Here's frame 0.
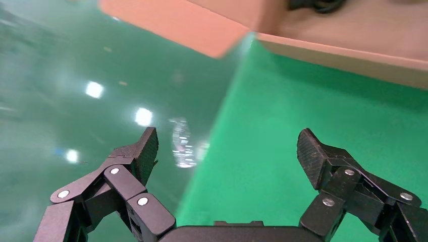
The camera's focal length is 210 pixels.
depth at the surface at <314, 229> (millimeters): 72
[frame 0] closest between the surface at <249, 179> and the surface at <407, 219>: surface at <407, 219>
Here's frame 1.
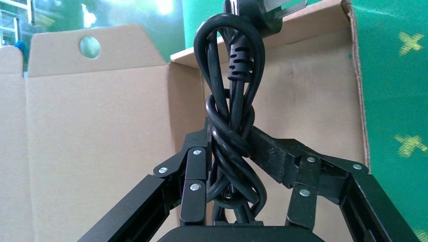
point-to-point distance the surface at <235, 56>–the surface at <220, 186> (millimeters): 79
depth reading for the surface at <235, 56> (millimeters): 124
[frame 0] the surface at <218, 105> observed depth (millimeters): 270
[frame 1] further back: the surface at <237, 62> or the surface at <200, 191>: surface at <237, 62>
